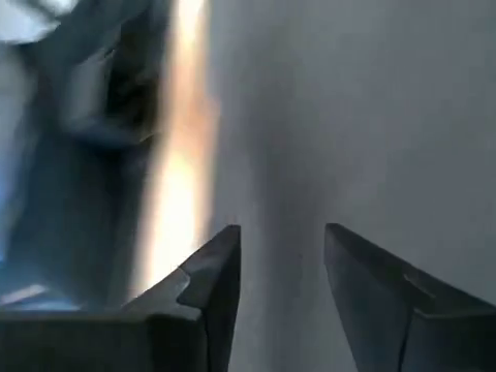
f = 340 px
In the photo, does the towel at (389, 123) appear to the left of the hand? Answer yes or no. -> no
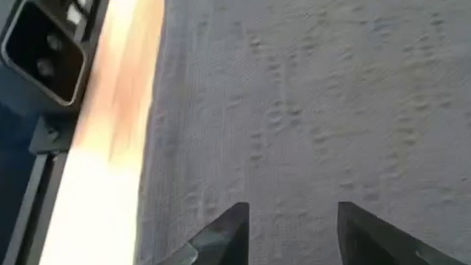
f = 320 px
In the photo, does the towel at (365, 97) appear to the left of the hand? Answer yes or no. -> no
